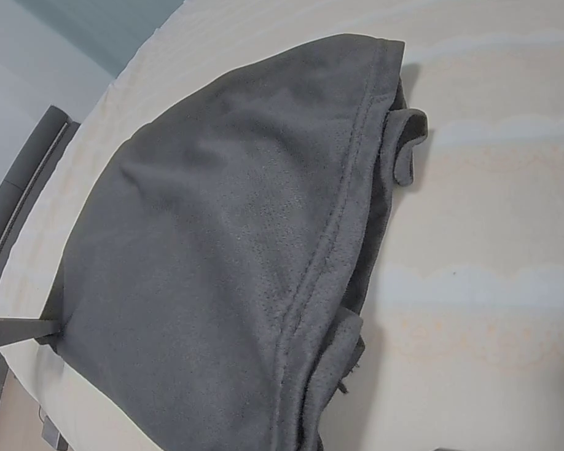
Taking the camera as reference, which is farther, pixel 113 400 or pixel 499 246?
pixel 113 400

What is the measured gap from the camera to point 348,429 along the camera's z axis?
91 mm

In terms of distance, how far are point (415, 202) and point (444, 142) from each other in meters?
0.035

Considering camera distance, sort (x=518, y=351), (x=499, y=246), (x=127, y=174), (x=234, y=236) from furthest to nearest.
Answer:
(x=127, y=174) → (x=234, y=236) → (x=499, y=246) → (x=518, y=351)

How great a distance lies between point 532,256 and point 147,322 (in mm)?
177

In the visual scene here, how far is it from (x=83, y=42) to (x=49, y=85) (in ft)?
1.221

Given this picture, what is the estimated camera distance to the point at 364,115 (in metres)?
0.146

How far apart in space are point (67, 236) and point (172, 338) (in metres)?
0.341

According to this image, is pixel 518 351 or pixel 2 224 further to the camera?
pixel 2 224

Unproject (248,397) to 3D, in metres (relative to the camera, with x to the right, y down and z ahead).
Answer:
(-0.012, 0.060, 0.101)

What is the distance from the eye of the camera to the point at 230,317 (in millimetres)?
125

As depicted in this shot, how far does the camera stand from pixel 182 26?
73.5cm

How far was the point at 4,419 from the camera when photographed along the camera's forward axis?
139.7cm

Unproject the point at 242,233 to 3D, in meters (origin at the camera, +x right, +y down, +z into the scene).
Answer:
(-0.017, 0.004, 0.144)

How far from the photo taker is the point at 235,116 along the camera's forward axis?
203 mm

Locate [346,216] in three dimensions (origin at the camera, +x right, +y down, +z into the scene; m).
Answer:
(0.025, -0.004, 0.124)

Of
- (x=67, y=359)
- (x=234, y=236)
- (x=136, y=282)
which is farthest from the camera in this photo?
(x=67, y=359)

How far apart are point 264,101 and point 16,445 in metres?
2.214

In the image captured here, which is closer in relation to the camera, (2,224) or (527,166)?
(527,166)

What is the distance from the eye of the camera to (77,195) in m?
0.446

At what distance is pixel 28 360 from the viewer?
295 millimetres

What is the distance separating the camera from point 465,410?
0.078m

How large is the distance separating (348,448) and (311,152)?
4.96 inches
